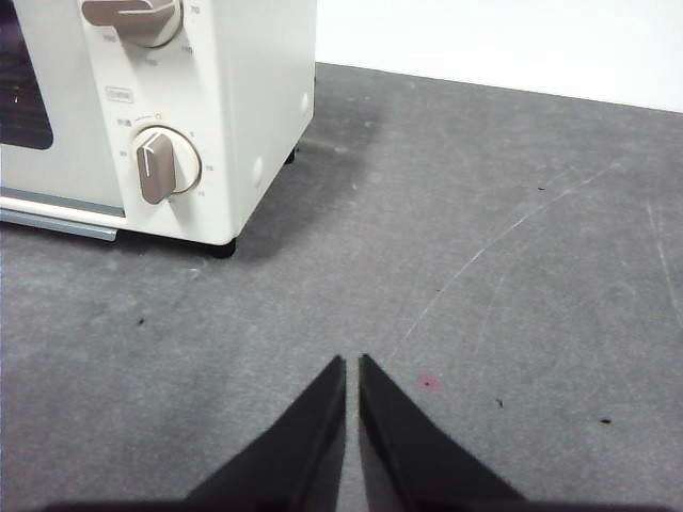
Input: For the log: distance between the oven at (161, 108) and the spot at pixel (586, 75)? Roughly is fine.
Output: The real-world distance between the oven at (161, 108) and the spot at pixel (586, 75) is approximately 23 inches.
Input: Estimate the extra distance from the camera to the oven at (161, 108) compared with the spot at pixel (449, 475). Roughly is fine.
Output: In this image, the oven at (161, 108) is behind the spot at pixel (449, 475) by roughly 6 inches.
Input: what depth is the spot at pixel (586, 75) at
Roughly is fine.
Output: The depth at the spot at pixel (586, 75) is 25 inches.
Input: The spot at pixel (409, 181) and the spot at pixel (14, 47): which one is nearer to the camera?
Output: In the depth comparison of the spot at pixel (409, 181) and the spot at pixel (14, 47), the closer one is the spot at pixel (14, 47).
Input: I'd like to know which is nearer the camera: the spot at pixel (31, 121) or the spot at pixel (128, 43).
Output: In the depth comparison of the spot at pixel (31, 121) and the spot at pixel (128, 43), the closer one is the spot at pixel (128, 43).
Input: What depth would a depth sensor at the camera report for the spot at pixel (415, 306)? Roughly is fine.
Output: The photo places the spot at pixel (415, 306) at a depth of 12 inches.
